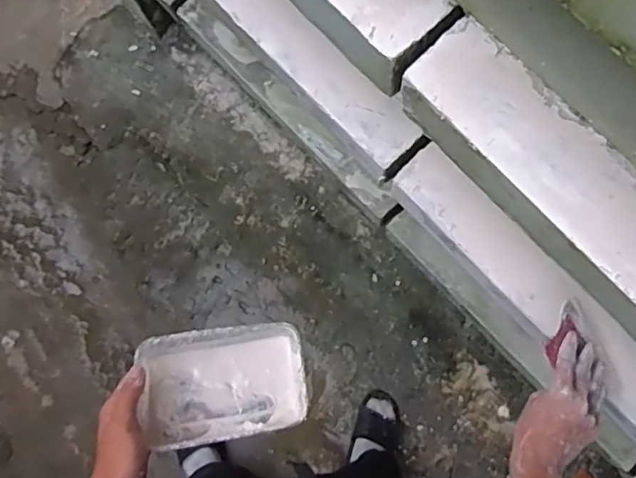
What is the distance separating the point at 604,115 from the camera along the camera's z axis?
0.421 m

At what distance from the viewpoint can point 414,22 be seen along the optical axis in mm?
491

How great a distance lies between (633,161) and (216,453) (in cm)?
128.8

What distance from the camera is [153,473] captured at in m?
1.389

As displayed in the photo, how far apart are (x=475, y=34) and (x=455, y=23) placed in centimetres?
2.0

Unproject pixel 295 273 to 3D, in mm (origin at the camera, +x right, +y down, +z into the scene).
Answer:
(-59, 95, 1546)

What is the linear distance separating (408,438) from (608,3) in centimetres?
132.2

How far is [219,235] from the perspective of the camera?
1.597 meters

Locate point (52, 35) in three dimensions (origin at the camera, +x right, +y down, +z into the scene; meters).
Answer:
(-0.789, -0.611, 1.787)

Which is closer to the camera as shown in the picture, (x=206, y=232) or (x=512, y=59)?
(x=512, y=59)

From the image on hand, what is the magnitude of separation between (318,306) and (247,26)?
0.862m

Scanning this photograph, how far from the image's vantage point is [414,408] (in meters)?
1.418

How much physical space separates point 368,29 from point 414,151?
28.4cm

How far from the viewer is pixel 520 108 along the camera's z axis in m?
0.463

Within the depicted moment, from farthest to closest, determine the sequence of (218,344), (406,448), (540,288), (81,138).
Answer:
(81,138)
(406,448)
(540,288)
(218,344)

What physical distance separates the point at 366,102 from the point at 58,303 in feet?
3.771

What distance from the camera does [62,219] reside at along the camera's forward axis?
1651 mm

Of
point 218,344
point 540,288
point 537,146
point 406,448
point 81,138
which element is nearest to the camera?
point 537,146

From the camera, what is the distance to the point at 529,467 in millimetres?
546

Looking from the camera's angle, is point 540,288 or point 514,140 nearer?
point 514,140

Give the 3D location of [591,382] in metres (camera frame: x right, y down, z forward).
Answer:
(0.308, 0.161, 0.585)

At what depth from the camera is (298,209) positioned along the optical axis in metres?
1.565

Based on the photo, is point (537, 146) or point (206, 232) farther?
point (206, 232)
